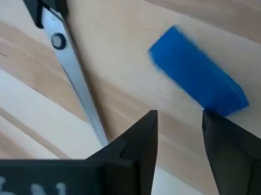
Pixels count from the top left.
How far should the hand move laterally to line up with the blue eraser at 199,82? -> Right 9 mm
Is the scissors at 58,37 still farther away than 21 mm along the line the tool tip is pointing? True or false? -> True
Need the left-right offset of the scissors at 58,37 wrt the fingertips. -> Left 76 mm
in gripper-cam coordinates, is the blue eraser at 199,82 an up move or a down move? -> Up
